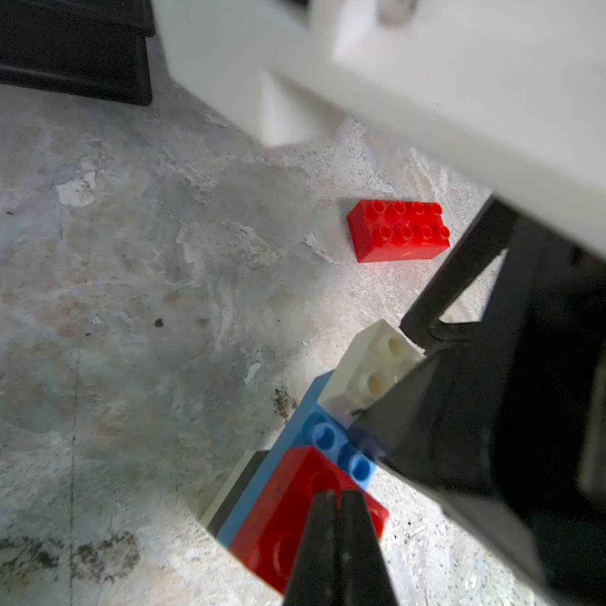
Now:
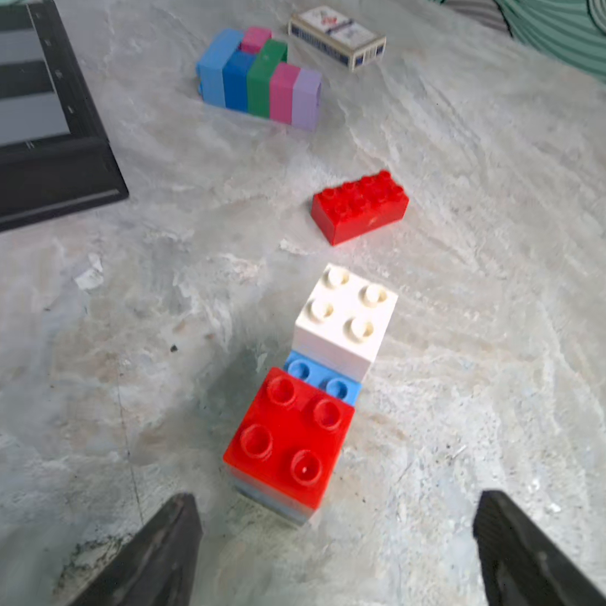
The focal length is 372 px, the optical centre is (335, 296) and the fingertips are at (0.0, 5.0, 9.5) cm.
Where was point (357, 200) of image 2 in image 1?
[403, 227]
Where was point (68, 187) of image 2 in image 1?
[78, 59]
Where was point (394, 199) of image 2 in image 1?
[437, 241]
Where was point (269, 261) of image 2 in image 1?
[290, 254]
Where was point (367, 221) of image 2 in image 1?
[403, 251]
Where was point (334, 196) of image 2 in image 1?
[382, 212]
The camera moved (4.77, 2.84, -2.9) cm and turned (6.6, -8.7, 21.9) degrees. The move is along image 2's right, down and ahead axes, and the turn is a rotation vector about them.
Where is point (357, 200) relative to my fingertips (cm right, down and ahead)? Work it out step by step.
Same point in image 1: (403, 227)
Lens distortion: small
Corrected for the turn = (403, 227) rotated by (-6.6, 8.7, -21.9) degrees = (437, 237)
Parallax in x = 437 - 357 = 80 px
Pixels from centre = 437 - 335 = 102 px
Depth = (focal length × move right - pixels from centre × move ahead) / parallax = (372 × 4.77 - 102 × (-2.9)) / 80 = (1774.44 - (-295.8)) / 80 = 2070.24 / 80 = 25.9 cm
Right of the camera ≈ 1.6 cm
Down from the camera ≈ -6.3 cm
From the fingertips = (right, down, depth) - fingertips = (1.6, -6.3, 25.9) - (0.0, 5.0, 9.5) = (1.6, -11.3, 16.4) cm
Between the fingers? no
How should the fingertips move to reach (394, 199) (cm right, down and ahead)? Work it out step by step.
Same point in image 1: (437, 241)
Lens distortion: small
Corrected for the turn = (437, 241) rotated by (-6.6, 8.7, -21.9) degrees = (476, 236)
Parallax in x = 476 - 394 = 82 px
Pixels from centre = 476 - 335 = 141 px
Depth = (focal length × move right - pixels from centre × move ahead) / parallax = (372 × 4.77 - 141 × (-2.9)) / 82 = (1774.44 - (-408.9)) / 82 = 2183.34 / 82 = 26.6 cm
Right of the camera ≈ 4.2 cm
Down from the camera ≈ -6.5 cm
From the fingertips = (right, down, depth) - fingertips = (4.2, -6.5, 26.6) - (0.0, 5.0, 9.5) = (4.2, -11.5, 17.1) cm
Between the fingers? no
